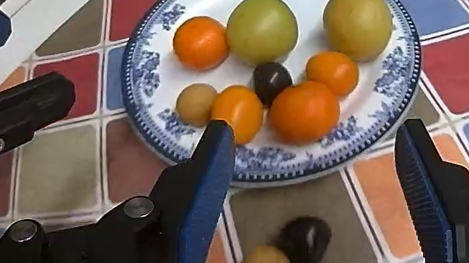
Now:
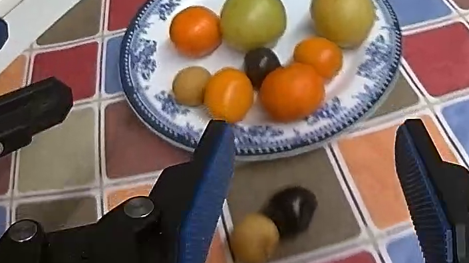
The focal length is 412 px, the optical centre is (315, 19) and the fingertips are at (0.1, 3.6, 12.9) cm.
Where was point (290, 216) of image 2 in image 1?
[302, 247]
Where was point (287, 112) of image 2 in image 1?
[299, 133]
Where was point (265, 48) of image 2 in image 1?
[275, 63]
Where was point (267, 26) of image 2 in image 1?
[277, 37]
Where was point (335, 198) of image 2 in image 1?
[351, 227]
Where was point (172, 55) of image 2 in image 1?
[176, 69]
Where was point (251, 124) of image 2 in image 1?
[260, 146]
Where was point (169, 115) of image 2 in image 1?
[173, 136]
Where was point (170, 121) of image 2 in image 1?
[175, 143]
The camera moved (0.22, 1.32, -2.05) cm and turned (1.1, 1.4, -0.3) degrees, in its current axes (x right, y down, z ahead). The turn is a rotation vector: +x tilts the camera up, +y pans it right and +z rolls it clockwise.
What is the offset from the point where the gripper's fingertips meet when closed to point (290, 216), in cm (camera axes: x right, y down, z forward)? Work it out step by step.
Same point in image 1: (302, 247)
Lens distortion: too large to triangulate
Depth ≈ 19.8 cm
Right of the camera ≈ -1.3 cm
Down from the camera ≈ 10.3 cm
Offset = (right, down, depth) - fingertips = (-1.3, 10.3, 19.8) - (0.1, 3.6, 12.9) = (-1.4, 6.7, 6.9) cm
Would closing now pinch that exact spot? no
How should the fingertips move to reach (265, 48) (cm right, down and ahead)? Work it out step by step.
Same point in image 1: (275, 63)
Lens distortion: small
With the camera's turn undone = (275, 63) rotated by (-1.1, -1.4, 0.3) degrees = (264, 71)
Parallax in y = 71 - 48 = 23 px
Pixels from centre = 71 - 19 = 52 px
Depth = (focal length · move down - pixels from centre · move ahead) / parallax = (412 · 1.32 - 52 · (-2.05)) / 23 = (543.84 - (-106.6)) / 23 = 650.44 / 23 = 28.3 cm
Right of the camera = (x - centre x) · depth / focal length = (265 - 315) · 28.3 / 412 = -3.4 cm
Down from the camera = (y - centre y) · depth / focal length = (48 - 19) · 28.3 / 412 = 2.0 cm
Offset = (right, down, depth) - fingertips = (-3.4, 2.0, 28.3) - (0.1, 3.6, 12.9) = (-3.5, -1.6, 15.4) cm
Would closing now pinch that exact spot? no
